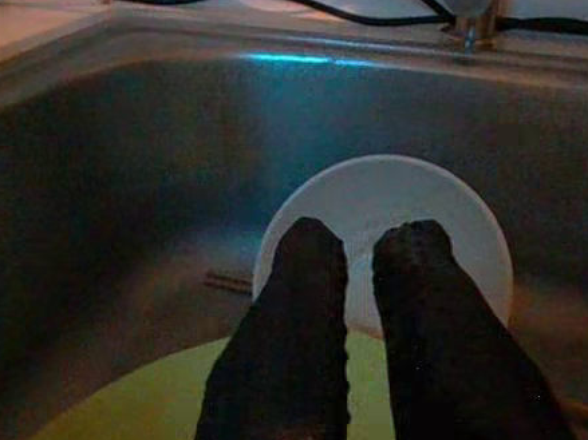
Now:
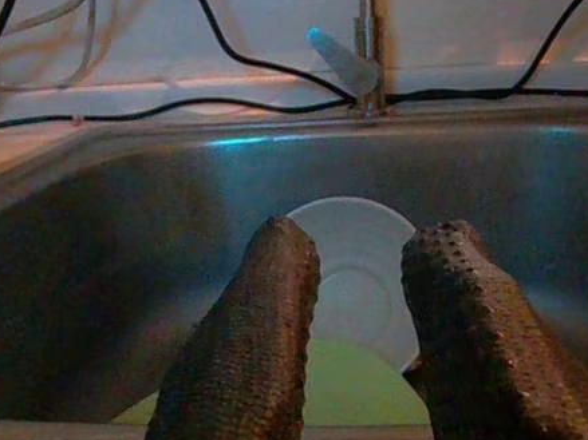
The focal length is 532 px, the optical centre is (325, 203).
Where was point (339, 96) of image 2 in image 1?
[434, 12]
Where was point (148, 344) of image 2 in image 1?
[152, 288]
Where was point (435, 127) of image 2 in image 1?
[557, 78]
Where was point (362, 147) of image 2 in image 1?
[450, 90]
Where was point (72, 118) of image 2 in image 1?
out of view
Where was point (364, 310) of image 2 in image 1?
hidden
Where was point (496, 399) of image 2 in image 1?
on the gripper
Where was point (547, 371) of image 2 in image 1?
on the gripper
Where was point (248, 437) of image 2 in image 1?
on the gripper
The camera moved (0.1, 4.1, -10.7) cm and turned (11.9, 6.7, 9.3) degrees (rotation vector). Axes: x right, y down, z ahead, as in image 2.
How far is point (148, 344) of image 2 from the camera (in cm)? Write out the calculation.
In image 1: (152, 288)
Lens distortion: small
With the camera's turn undone = (152, 288) rotated by (-11.9, -6.7, -9.3) degrees = (94, 450)
Parallax in y = 450 − 344 = 106 px
Pixels from centre = 450 − 203 = 247 px
Depth = (focal length × move down − pixels from centre × move ahead) / parallax = (532 × 4.1 − 247 × (-10.7)) / 106 = (2181.2 − (-2642.9)) / 106 = 4824.1 / 106 = 45.5 cm
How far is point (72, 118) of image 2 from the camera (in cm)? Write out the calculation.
In image 1: out of view, so can't triangulate
Estimated depth ≈ 55.1 cm
